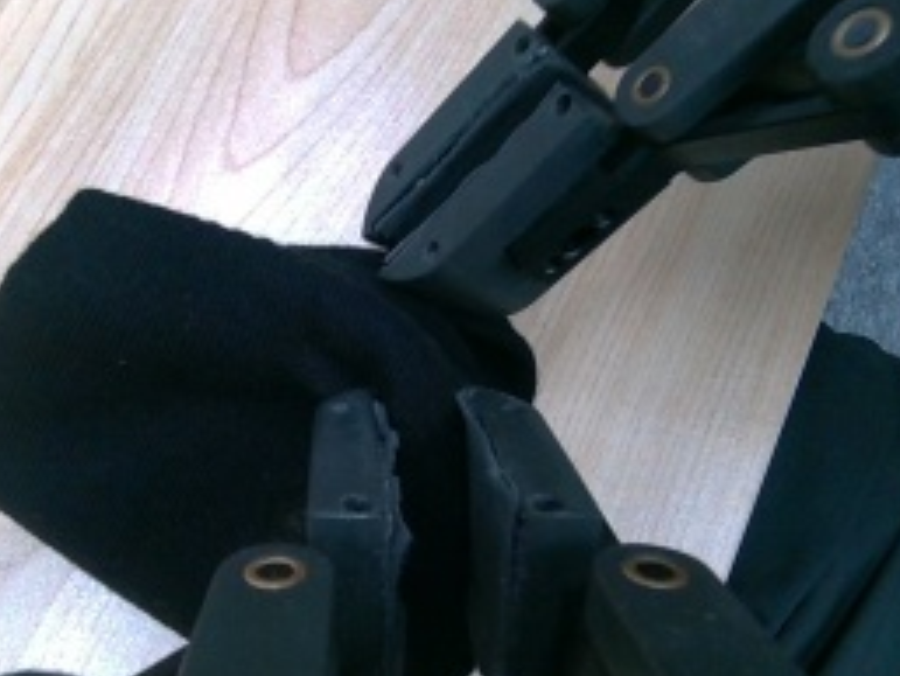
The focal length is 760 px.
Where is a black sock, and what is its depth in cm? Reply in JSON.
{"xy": [180, 411], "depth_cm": 9.5}
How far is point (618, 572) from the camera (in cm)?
6.8
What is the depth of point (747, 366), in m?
0.168
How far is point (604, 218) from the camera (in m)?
0.108
